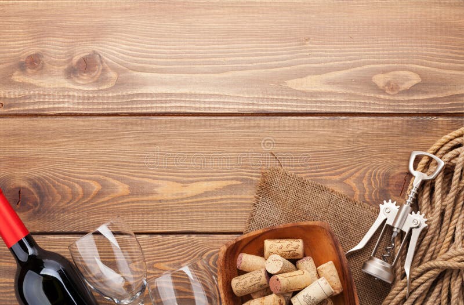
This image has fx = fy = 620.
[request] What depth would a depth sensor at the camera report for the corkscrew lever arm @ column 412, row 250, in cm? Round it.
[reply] roughly 68 cm
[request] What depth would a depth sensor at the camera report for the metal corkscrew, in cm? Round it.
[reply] roughly 68 cm
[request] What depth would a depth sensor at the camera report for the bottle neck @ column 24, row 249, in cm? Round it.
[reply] roughly 63 cm
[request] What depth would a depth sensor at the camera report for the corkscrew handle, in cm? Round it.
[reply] roughly 69 cm
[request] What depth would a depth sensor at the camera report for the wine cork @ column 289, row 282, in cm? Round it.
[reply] roughly 65 cm
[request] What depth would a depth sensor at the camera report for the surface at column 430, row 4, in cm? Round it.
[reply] roughly 74 cm
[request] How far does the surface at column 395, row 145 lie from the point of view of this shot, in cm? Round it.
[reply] roughly 72 cm
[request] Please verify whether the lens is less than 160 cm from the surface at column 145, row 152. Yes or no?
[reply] yes
